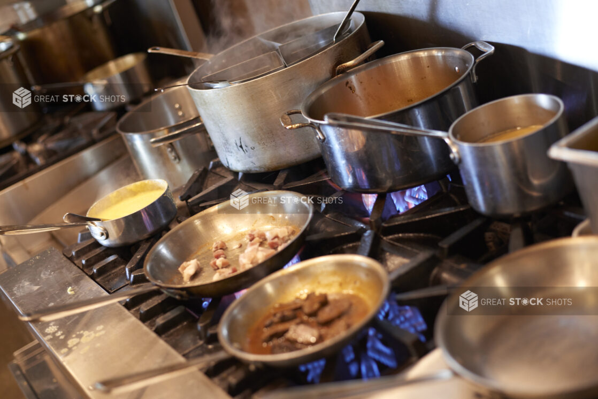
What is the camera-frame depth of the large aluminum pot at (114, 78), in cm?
250.2
